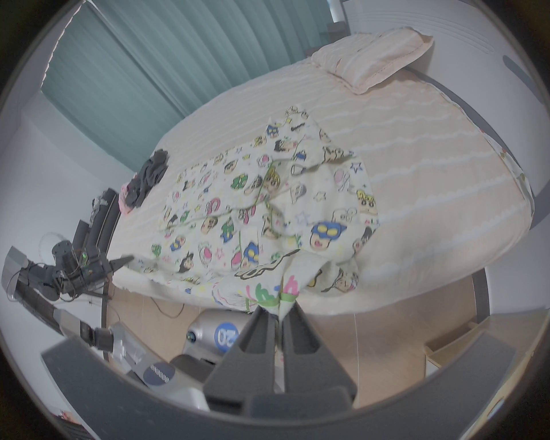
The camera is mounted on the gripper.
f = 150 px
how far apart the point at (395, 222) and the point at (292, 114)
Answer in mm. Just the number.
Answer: 379
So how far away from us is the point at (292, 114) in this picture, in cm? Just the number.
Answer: 36.9
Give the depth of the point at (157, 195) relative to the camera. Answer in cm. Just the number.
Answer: 56.9
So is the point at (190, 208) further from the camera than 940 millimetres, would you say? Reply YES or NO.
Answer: NO
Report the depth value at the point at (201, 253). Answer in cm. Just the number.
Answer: 30.3
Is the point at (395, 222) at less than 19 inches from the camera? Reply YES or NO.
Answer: YES
